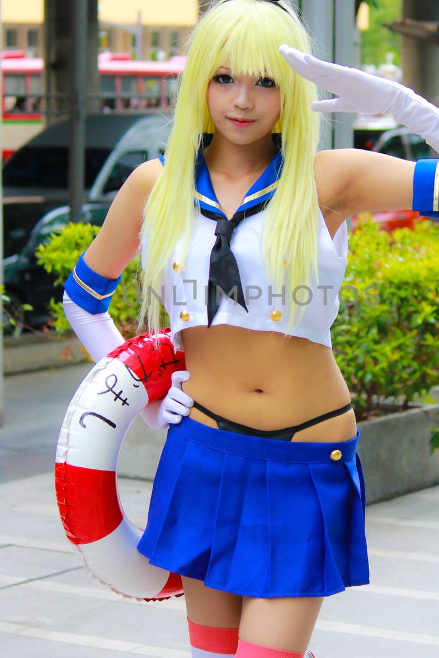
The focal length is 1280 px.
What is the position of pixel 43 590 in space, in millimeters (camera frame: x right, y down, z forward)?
(-704, 1044, 5147)

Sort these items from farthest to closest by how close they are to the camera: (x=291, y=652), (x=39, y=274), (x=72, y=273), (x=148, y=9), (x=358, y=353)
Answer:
1. (x=148, y=9)
2. (x=39, y=274)
3. (x=358, y=353)
4. (x=72, y=273)
5. (x=291, y=652)

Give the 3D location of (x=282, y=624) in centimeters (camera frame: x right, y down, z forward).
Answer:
(14, 65, 282)

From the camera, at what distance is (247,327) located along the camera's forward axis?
289cm

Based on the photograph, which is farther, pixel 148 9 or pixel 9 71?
pixel 148 9

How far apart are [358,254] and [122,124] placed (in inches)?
329

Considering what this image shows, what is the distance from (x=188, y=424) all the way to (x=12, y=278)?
870 centimetres

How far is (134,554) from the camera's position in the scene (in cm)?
317

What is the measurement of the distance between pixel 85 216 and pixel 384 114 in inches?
389

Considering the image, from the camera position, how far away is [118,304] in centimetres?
658

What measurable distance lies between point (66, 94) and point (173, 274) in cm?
1392

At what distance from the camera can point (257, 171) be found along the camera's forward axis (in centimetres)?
304

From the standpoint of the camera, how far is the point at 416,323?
235 inches

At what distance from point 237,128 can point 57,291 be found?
9.00m

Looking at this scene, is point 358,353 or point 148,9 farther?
point 148,9

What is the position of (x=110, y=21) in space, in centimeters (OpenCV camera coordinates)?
(-540, -1521, 6286)

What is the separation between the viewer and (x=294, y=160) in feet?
9.68

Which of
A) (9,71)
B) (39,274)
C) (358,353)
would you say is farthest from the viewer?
(9,71)

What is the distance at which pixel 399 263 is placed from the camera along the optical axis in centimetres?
622

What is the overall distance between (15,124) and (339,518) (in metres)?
28.6

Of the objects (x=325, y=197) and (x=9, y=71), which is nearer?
(x=325, y=197)

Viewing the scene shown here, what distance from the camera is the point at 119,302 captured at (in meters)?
6.59

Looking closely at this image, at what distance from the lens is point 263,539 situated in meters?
2.88
